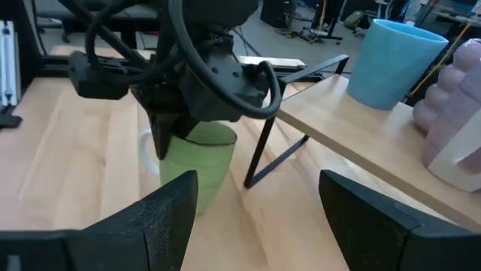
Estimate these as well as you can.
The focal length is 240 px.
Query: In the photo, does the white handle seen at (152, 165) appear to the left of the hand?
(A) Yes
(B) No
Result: A
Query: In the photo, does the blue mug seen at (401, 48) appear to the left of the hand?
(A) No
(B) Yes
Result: A
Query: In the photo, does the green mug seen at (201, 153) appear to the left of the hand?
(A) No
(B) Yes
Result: B
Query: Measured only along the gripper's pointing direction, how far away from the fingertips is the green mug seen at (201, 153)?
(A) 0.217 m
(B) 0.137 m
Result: B
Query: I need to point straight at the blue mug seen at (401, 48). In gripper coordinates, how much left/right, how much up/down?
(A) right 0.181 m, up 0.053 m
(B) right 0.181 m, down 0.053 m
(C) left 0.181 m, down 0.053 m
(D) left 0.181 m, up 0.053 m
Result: A
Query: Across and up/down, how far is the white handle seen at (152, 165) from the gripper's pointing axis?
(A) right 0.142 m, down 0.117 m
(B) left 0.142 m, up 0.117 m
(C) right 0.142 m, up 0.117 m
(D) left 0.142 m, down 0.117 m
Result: D
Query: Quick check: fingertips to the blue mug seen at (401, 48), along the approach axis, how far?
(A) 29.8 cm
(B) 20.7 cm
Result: B
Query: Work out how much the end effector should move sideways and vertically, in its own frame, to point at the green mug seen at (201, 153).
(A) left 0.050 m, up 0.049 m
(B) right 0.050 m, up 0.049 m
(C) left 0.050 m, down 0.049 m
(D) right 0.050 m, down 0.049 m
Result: C
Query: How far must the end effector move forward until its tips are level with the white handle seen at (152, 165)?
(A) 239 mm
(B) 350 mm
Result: A
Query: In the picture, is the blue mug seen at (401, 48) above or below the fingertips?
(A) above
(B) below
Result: A
